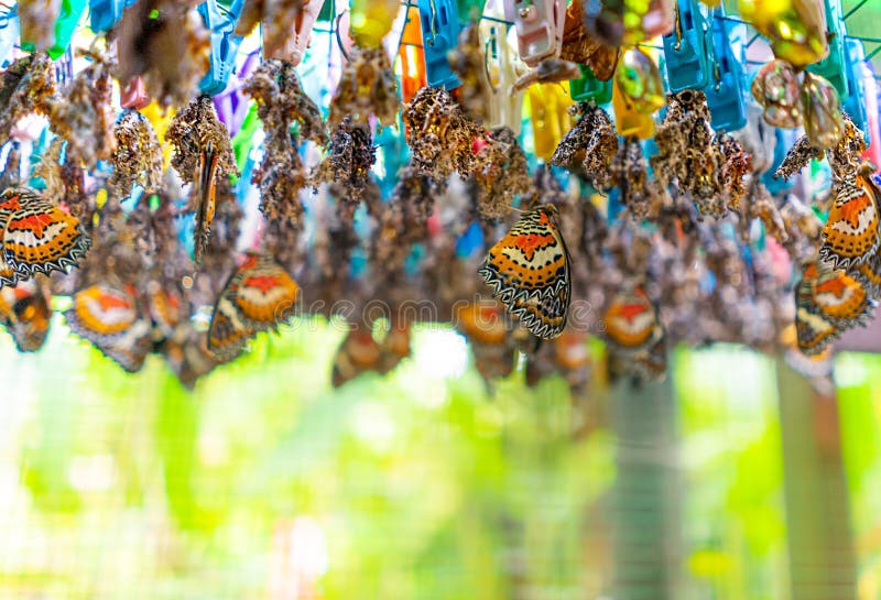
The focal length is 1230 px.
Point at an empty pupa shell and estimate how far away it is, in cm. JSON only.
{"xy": [822, 112], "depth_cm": 43.3}
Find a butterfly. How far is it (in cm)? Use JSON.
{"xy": [532, 272], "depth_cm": 46.9}
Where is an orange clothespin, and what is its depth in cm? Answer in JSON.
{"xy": [412, 56], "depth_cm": 50.2}
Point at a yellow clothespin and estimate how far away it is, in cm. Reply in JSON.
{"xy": [548, 116], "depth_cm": 50.8}
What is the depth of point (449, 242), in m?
0.69
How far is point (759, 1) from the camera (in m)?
0.41
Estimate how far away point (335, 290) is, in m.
0.71
